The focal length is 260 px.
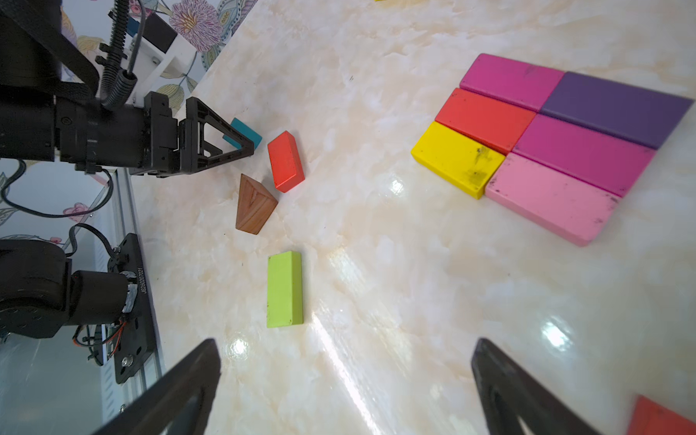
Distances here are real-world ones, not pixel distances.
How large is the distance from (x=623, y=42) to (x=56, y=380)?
0.79 m

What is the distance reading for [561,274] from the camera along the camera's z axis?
15.8 centimetres

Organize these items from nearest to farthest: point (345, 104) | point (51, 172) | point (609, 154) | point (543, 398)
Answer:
1. point (543, 398)
2. point (609, 154)
3. point (345, 104)
4. point (51, 172)

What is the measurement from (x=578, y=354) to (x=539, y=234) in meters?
0.06

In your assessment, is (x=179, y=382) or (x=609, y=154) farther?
(x=609, y=154)

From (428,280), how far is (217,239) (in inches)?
9.95

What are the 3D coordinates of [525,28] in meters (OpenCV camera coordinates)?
(0.143, -0.142, 0.206)

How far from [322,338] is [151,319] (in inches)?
10.38

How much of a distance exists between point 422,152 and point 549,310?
125 mm

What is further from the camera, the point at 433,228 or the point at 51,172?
the point at 51,172

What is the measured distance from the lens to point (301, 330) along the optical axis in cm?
23.1

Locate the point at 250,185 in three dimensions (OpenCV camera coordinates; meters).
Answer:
(-0.102, -0.031, 0.269)

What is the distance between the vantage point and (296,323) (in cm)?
22.4

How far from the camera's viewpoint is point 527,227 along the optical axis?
0.563 ft

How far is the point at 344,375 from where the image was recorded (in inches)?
7.99

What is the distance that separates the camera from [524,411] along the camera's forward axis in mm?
72

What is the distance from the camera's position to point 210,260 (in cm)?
31.5

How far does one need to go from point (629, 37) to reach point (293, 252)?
0.29m

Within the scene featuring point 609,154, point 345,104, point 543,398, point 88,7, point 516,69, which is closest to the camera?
point 543,398

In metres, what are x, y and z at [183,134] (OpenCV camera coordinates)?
(-0.152, -0.072, 0.235)

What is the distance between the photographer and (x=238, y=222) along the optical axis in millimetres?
263

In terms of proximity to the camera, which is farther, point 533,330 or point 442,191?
point 442,191

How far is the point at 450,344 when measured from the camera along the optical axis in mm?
175
